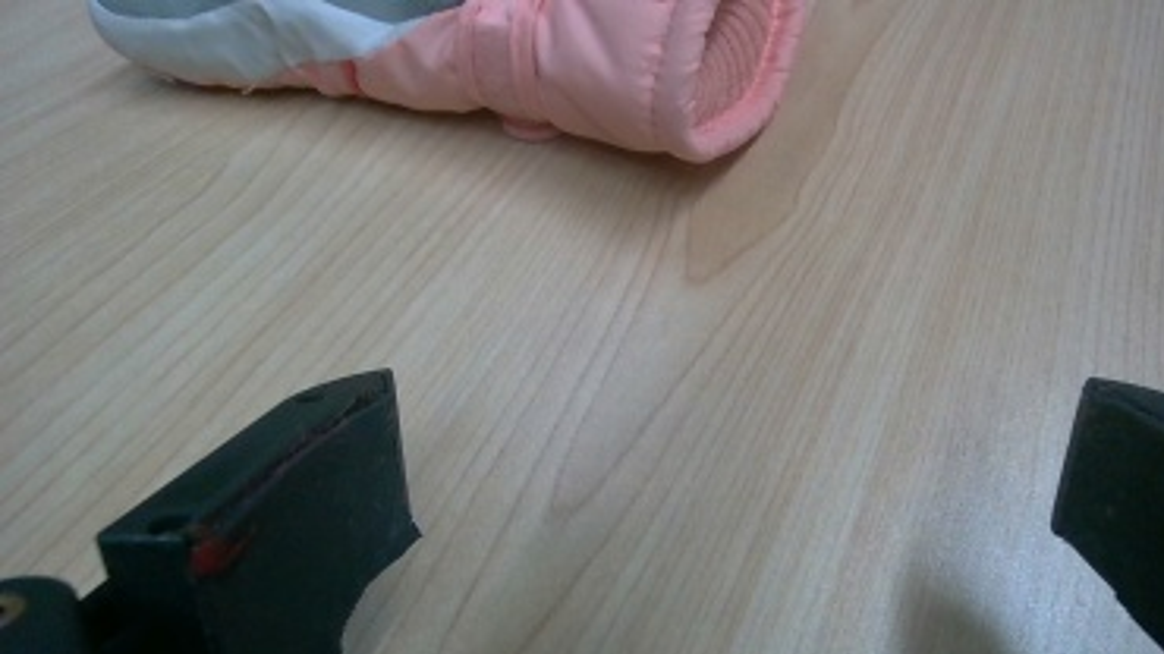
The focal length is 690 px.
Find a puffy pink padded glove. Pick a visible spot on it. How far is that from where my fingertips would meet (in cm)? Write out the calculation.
Where the fingertips would meet: pixel (725, 423), depth ≈ 11.4 cm
Puffy pink padded glove: pixel (646, 73), depth ≈ 14.1 cm
Ahead = object depth − fingertip depth = 14.1 − 11.4 = 2.7 cm
Right of the fingertips ≈ -1.4 cm
Down from the fingertips ≈ -7.0 cm
Distance = √(ahead² + right² + down²) = √(2.7² + (-1.4)² + (-7.0)²) = 7.6 cm
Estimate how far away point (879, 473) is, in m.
0.12
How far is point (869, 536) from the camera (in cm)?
11.4
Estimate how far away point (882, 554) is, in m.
0.11
